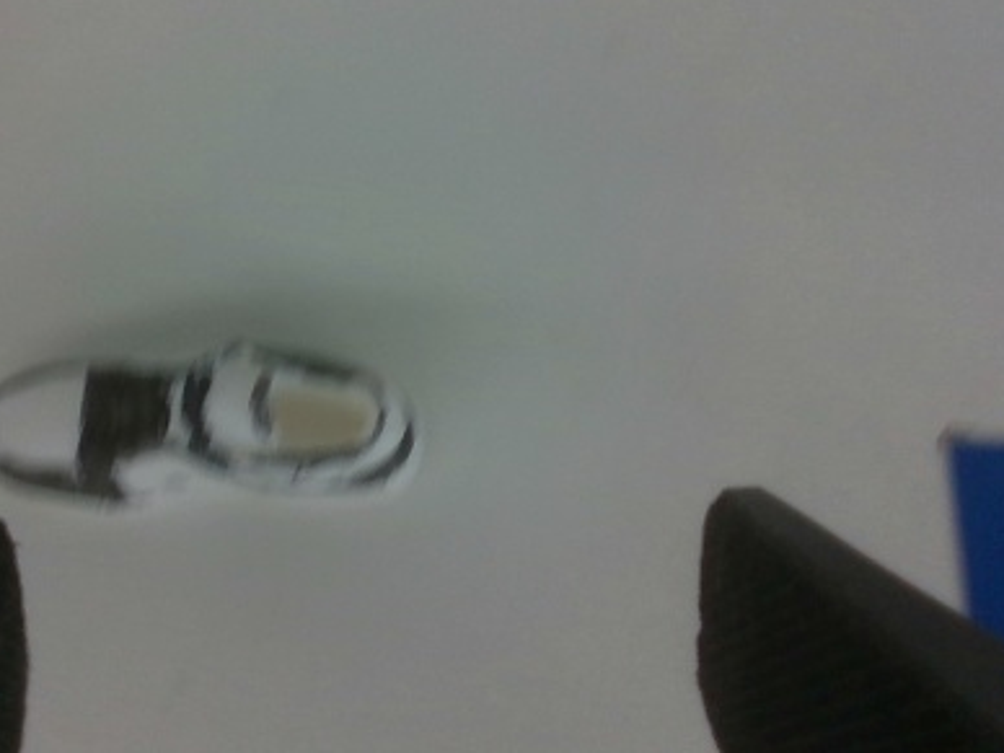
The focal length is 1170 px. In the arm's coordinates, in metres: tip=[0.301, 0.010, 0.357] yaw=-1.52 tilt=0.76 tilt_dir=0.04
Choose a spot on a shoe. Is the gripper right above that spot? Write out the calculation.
Shoe: pixel (288, 420)
Spot straight below the gripper: (355, 732)
Offset right in the picture ≈ -0.020 m
Offset up in the picture ≈ 0.097 m
Picture right, in the arm's axes = (cos(yaw), sin(yaw)) = (cos(-1.52), sin(-1.52)) = (0.051, -0.999)
Picture up, in the arm's axes = (-sin(yaw), cos(yaw)) = (0.999, 0.051)
Move = offset right · picture right + offset up · picture up = -0.020 · (0.051, -0.999) + 0.097 · (0.999, 0.051) = (0.096, 0.025) m
Target = tip + move = (0.301, 0.010) + (0.096, 0.025) = (0.397, 0.035) m
Length of the move = √(0.096² + 0.025²) = 0.099 m
Lined up (within 0.02 m)? 0.099 ≥ 0.02, so no
